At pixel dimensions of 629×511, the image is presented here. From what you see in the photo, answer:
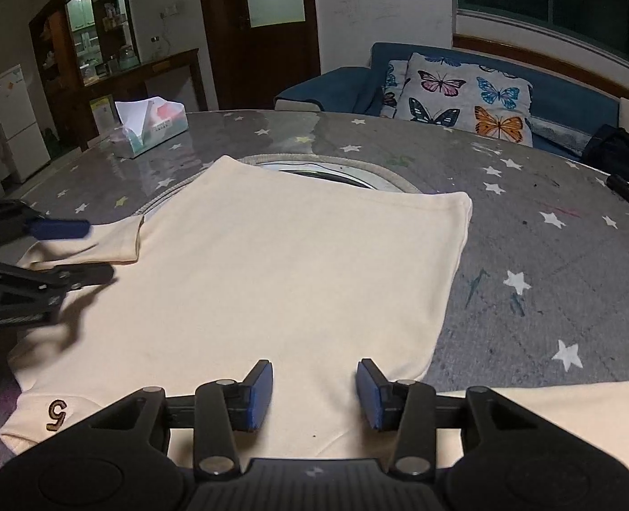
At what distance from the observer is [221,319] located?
206 millimetres

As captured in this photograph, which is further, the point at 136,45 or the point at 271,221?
the point at 136,45

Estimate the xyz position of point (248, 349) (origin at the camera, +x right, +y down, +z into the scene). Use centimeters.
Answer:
(-3.8, 5.4, 18.6)

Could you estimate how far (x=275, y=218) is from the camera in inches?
11.36

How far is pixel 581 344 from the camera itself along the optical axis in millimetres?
164

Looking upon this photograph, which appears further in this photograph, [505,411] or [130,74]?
[130,74]

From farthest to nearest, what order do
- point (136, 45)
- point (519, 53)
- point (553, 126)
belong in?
point (136, 45) > point (519, 53) > point (553, 126)

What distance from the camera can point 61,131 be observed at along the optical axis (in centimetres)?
328.6

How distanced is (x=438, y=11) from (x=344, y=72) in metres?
0.665

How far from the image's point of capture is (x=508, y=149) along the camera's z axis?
1.324 feet

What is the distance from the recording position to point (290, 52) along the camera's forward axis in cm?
197.7

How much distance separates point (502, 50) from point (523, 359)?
82.54 inches

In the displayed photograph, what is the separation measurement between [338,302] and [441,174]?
0.215 metres

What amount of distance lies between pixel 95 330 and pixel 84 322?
0.73 inches

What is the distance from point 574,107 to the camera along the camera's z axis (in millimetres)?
1165

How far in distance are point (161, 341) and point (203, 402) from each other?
0.457 feet

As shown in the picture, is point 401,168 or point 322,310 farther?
point 401,168

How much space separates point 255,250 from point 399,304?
118 mm

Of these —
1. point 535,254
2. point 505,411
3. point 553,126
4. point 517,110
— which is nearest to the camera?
point 505,411

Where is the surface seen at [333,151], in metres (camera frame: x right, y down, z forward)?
(0.023, -0.129, 0.398)

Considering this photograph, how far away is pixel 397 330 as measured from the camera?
0.608 ft

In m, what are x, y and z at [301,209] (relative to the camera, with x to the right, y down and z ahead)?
(-0.012, -0.040, 0.294)

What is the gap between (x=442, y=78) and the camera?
124.2 centimetres
